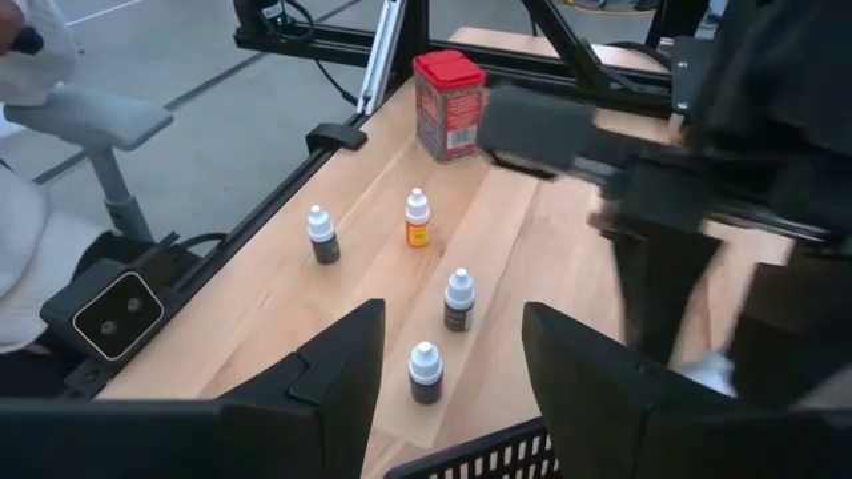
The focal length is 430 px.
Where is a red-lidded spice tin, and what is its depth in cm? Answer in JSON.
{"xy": [447, 75], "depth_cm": 36.3}
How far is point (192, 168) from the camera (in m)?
1.744
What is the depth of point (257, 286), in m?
0.310
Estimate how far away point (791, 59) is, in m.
0.106
